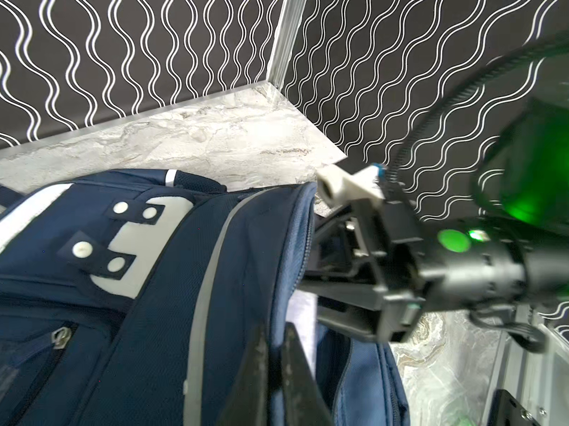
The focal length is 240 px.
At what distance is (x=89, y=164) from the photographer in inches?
14.67

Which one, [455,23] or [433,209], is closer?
[455,23]

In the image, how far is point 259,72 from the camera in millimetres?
635

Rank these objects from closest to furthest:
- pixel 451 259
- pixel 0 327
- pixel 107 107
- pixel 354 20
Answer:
pixel 451 259 → pixel 0 327 → pixel 107 107 → pixel 354 20

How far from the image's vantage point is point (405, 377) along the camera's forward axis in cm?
35.8

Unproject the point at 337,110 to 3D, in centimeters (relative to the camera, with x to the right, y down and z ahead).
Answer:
(13.1, -24.1, 59.3)

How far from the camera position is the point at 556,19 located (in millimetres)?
305

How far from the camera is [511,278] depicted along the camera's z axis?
0.14 metres

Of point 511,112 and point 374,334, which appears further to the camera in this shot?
point 511,112

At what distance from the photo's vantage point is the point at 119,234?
24.4cm

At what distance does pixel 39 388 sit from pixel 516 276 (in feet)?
1.08

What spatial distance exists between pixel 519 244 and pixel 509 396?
15.27 inches

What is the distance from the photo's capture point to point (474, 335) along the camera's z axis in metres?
0.43

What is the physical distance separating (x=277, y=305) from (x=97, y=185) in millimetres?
293

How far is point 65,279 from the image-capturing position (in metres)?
0.21

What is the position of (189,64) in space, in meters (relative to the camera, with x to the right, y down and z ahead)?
(-0.197, -0.290, 0.483)

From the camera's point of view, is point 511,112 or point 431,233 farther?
point 511,112

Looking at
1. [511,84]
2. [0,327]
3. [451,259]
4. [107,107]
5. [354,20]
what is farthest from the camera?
[354,20]

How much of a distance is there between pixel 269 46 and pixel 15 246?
2.016ft

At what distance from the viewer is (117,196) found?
27.2cm

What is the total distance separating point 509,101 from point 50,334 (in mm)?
620

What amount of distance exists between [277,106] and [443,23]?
0.35m

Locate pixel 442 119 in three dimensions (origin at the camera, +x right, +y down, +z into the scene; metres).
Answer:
(0.294, -0.164, 0.448)
